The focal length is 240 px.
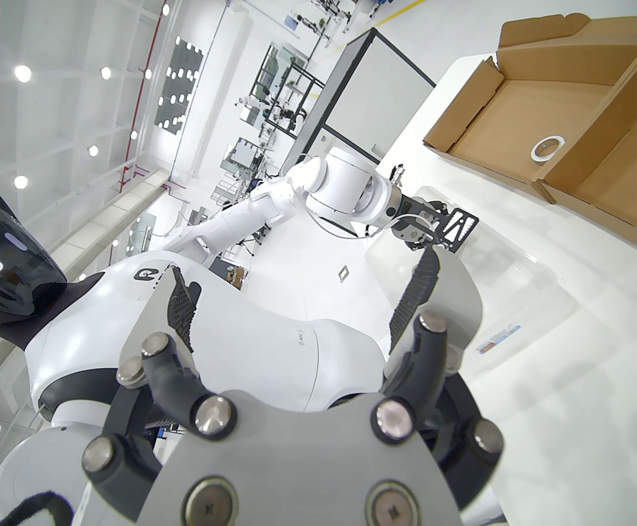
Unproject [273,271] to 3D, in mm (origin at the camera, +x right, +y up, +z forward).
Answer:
(-494, -231, 3613)

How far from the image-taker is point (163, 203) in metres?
5.404

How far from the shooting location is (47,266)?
37.7 centimetres

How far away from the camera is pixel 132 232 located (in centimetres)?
523.6

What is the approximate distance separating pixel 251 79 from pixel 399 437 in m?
5.589

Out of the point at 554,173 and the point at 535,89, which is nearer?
the point at 554,173

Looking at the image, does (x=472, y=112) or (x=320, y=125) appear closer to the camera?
(x=472, y=112)

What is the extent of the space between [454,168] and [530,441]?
51.8 centimetres

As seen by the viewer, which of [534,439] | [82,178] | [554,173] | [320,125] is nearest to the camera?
[534,439]

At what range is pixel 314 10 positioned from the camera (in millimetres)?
3830

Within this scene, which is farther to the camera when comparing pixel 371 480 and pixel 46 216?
pixel 46 216

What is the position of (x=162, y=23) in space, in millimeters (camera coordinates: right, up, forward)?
(-2447, 4050, 3810)

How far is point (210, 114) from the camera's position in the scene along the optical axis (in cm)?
468.1

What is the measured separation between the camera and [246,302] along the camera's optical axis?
50.2cm

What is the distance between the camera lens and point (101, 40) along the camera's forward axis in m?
3.138

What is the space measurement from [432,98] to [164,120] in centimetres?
570.0

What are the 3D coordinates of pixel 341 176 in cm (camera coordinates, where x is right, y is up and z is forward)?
(5.1, 11.5, 34.2)

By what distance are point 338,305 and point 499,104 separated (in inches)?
60.50

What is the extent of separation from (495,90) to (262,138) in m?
4.448

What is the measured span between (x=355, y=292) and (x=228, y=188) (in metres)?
3.894

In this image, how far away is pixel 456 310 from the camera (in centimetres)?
7.4

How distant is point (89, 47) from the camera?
9.896 feet

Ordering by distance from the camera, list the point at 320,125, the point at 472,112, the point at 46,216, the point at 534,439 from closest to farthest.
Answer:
the point at 534,439 < the point at 472,112 < the point at 320,125 < the point at 46,216
